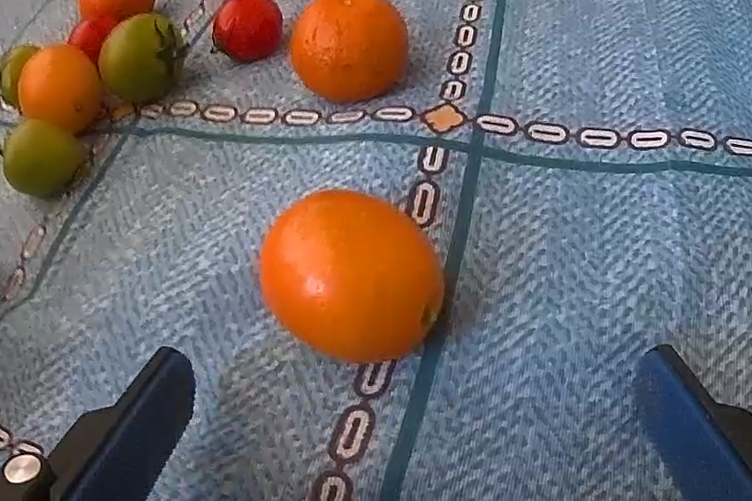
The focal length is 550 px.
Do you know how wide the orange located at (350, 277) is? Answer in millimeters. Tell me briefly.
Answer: Somewhere near 41 mm.
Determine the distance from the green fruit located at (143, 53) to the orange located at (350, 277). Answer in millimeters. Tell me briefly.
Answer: Somewhere around 129 mm.
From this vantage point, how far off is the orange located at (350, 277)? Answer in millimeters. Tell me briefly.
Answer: 106 mm from the camera.
